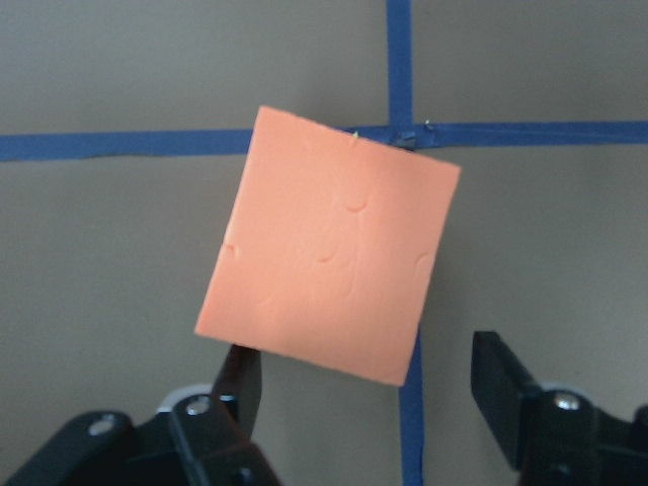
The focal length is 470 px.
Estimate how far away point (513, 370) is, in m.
0.12
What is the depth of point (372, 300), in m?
0.13
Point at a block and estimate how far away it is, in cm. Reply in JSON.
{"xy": [320, 278], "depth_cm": 13.0}
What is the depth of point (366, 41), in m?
0.20
